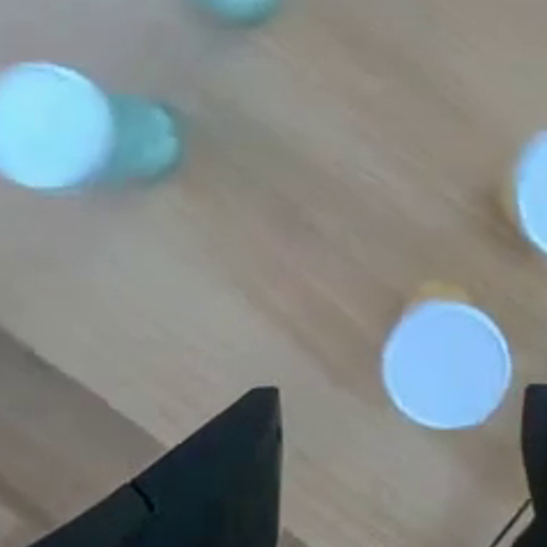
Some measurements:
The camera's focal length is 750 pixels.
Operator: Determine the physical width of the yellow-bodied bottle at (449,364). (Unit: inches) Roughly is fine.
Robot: 1 inch
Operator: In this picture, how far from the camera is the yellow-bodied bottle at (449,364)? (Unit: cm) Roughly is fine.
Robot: 15 centimeters
